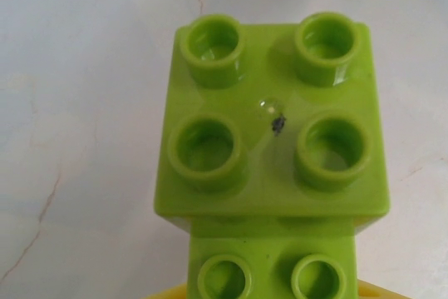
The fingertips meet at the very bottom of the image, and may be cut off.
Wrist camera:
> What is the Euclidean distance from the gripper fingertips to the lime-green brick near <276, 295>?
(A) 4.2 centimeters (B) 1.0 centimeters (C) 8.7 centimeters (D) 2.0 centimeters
(A)
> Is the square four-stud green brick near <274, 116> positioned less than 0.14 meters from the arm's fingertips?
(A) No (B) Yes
(B)
